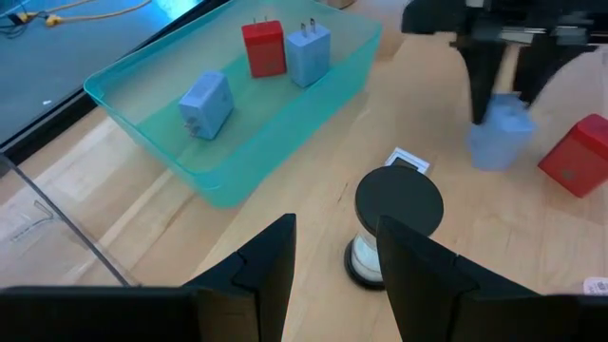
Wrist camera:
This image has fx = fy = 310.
Along the gripper's pointing axis, does a displacement of 100 millimeters bring the fingertips beyond the plane level with the black round cap at (399, 205)?
Yes.

Horizontally in the photo, is the path from the blue block at (499, 138) to the black round cap at (399, 205) to the right or to the left?
Left.

Does the blue block at (499, 138) have to move farther from or closer to the camera to get to the black round cap at (399, 205)?
Closer.

